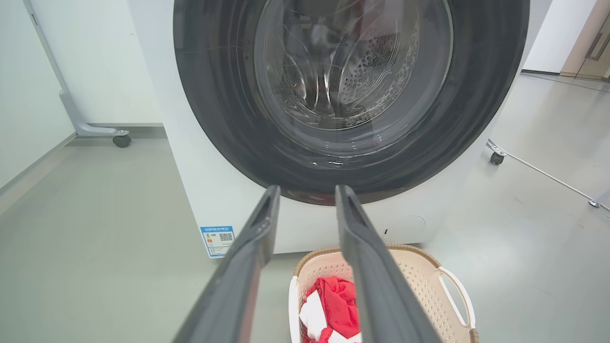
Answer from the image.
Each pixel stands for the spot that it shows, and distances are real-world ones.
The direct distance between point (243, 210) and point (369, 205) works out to 27.8cm.
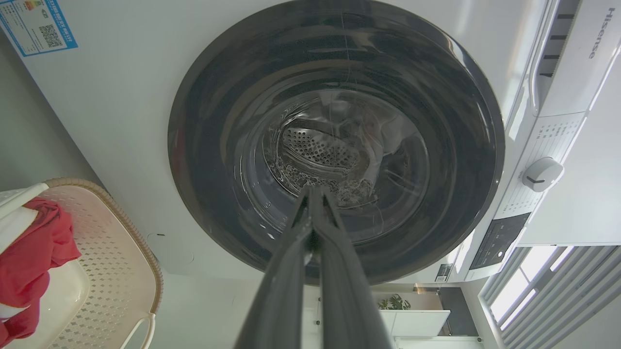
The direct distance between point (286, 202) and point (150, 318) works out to 33.7cm.
